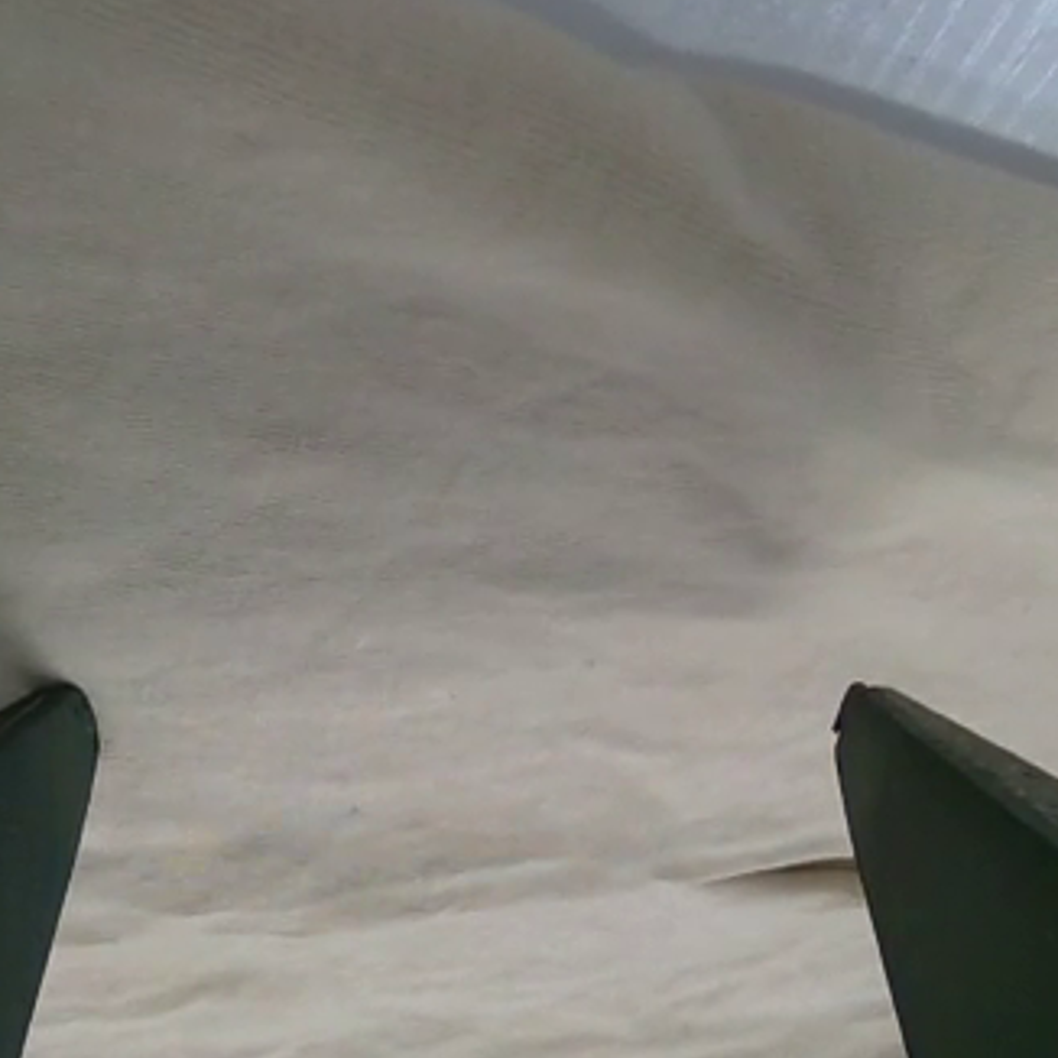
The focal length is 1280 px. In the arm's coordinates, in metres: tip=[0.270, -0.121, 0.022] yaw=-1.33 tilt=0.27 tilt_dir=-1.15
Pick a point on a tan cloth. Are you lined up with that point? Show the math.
Tan cloth: pixel (404, 481)
Going straight down, the gripper lands at: (399, 624)
Error right in the picture ≈ 0.002 m
Error up in the picture ≈ 0.024 m
Picture right, in the arm's axes = (cos(yaw), sin(yaw)) = (cos(-1.33), sin(-1.33)) = (0.238, -0.971)
Picture up, in the arm's axes = (-sin(yaw), cos(yaw)) = (0.971, 0.238)
Move = error right × picture right + error up × picture up = 0.002 × (0.238, -0.971) + 0.024 × (0.971, 0.238) = (0.024, 0.004) m
Target = tip + move = (0.270, -0.121) + (0.024, 0.004) = (0.294, -0.117) m
Distance to move = √(0.024² + 0.004²) = 0.024 m
Lined up (within 0.02 m)? 0.024 ≥ 0.02, so no
